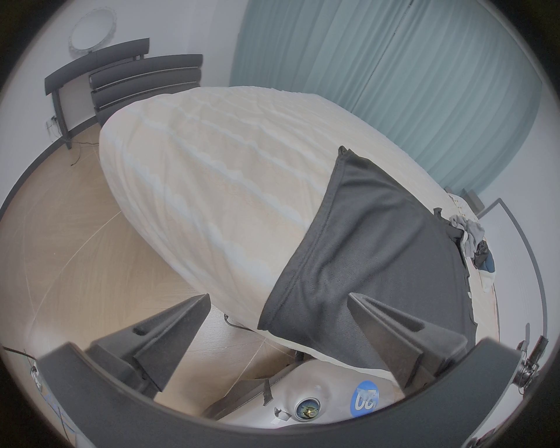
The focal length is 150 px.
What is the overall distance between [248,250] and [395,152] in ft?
3.090

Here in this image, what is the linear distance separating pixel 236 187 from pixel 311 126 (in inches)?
13.63

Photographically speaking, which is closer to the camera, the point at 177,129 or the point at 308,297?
the point at 308,297

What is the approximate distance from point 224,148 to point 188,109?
189 mm

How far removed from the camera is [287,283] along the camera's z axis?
0.139 m

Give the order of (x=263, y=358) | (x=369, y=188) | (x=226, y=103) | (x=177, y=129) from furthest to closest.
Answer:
1. (x=263, y=358)
2. (x=226, y=103)
3. (x=369, y=188)
4. (x=177, y=129)

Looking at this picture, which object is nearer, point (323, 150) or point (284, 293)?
point (284, 293)

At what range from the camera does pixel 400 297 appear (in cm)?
15.6

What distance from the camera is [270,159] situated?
22.6 cm

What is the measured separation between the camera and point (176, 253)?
182mm

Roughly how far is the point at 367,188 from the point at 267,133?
226 millimetres

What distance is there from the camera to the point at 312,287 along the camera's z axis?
13.8 centimetres

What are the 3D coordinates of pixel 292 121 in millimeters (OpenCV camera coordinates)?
(33, -278, 360)

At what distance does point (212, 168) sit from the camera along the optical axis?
0.592ft

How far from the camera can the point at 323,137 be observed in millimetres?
356

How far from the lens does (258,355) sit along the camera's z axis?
0.402 m

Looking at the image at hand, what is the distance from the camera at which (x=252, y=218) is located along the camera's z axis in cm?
15.9

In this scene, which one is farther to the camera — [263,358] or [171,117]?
[263,358]

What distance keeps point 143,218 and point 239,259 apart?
0.630ft

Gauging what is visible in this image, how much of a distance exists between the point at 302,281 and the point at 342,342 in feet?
0.260

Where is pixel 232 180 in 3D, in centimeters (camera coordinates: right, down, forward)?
(-5.9, -5.3, 17.8)

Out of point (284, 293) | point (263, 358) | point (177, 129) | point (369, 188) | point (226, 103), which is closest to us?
point (284, 293)

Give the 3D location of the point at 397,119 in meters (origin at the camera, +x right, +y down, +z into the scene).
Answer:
(1.103, -0.987, 1.016)
